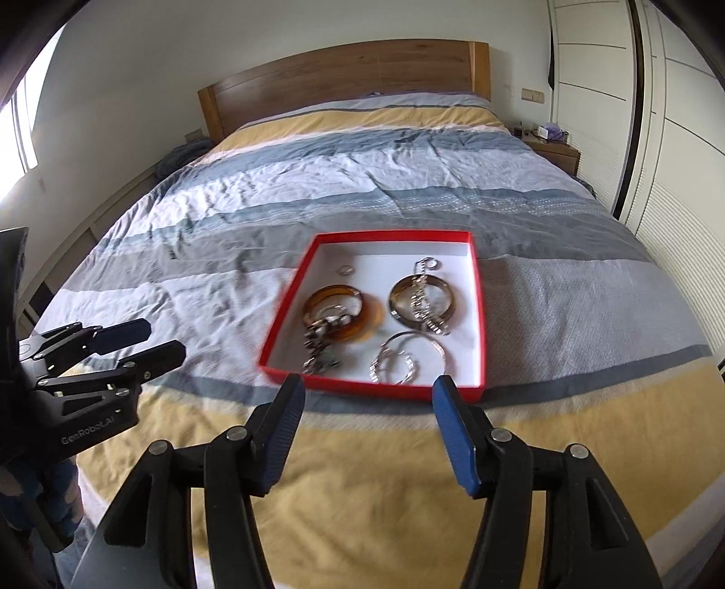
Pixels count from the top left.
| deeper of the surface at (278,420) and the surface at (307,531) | surface at (307,531) |
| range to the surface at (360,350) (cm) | 28.5 |
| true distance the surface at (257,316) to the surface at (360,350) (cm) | 14.6 |
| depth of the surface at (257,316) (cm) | 33.6 |
